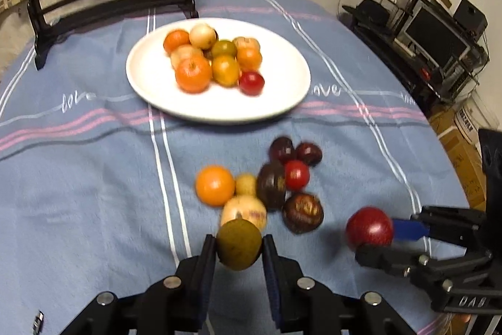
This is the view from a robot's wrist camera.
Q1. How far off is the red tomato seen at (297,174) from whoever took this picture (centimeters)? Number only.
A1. 21.3

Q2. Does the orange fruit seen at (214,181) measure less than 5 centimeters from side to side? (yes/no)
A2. Yes.

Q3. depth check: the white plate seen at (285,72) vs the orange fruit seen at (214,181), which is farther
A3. white plate

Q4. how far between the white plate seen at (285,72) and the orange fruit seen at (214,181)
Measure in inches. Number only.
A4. 8.7

